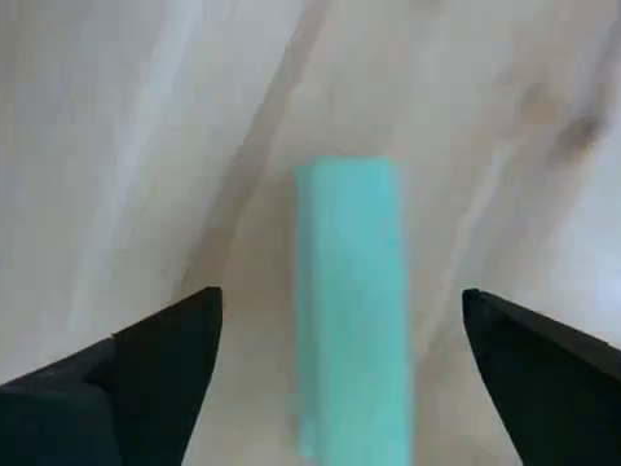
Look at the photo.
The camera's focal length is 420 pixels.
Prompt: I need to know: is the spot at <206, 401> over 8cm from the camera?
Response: yes

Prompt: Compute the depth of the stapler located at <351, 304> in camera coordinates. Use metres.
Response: 0.167m

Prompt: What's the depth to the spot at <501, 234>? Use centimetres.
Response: 18.3cm

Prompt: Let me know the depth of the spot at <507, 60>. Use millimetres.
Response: 178mm

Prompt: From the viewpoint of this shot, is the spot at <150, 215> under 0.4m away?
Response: yes

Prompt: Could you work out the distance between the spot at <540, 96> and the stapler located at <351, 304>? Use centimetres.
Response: 12.2cm

